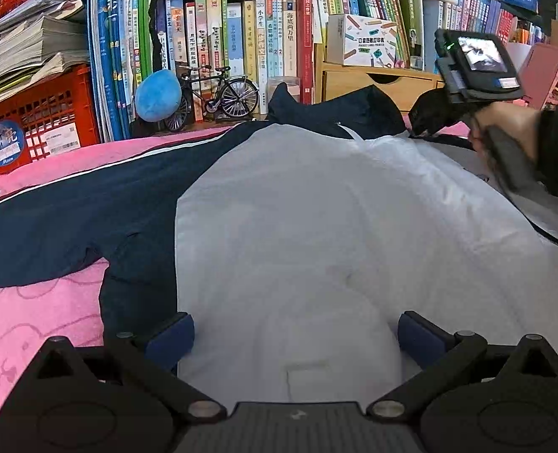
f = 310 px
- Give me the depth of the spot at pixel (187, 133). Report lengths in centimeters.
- Roughly 43.6 cm.
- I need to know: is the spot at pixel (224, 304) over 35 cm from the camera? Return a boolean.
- False
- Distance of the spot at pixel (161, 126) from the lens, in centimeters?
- The camera is 43.5 cm from the spot at pixel (161, 126).
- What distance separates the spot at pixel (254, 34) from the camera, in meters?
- The spot at pixel (254, 34) sits about 0.448 m away.
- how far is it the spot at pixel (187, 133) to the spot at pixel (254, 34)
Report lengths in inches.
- I get 8.0 in.
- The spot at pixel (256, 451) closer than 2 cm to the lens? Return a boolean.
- False
